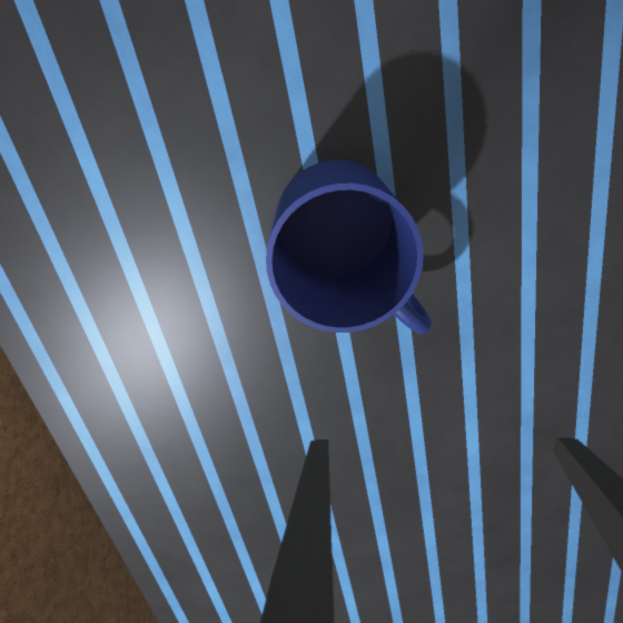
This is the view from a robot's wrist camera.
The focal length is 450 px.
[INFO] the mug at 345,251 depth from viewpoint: 0.30m
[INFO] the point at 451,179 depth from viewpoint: 0.28m
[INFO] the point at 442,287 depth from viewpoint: 0.32m
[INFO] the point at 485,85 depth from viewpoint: 0.26m
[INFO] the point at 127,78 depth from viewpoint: 0.26m
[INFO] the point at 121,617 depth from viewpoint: 0.82m
